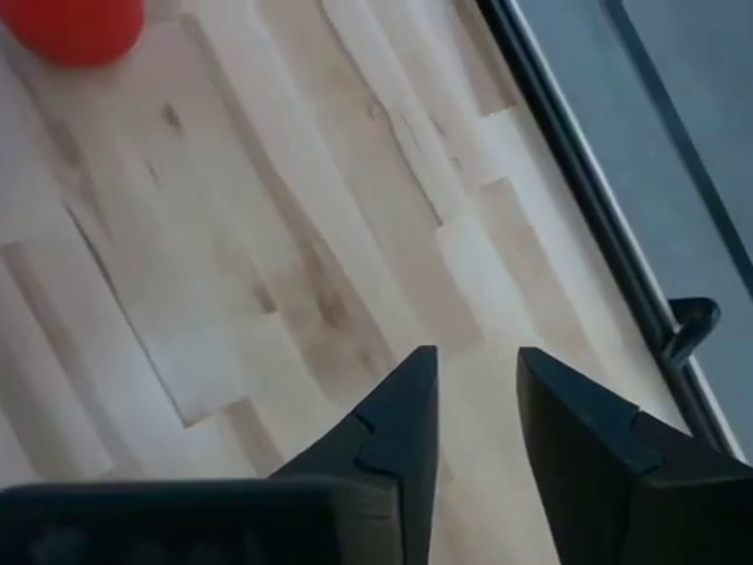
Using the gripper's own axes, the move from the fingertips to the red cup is 22.8 cm to the left, 8.9 cm up and 24.0 cm forward.
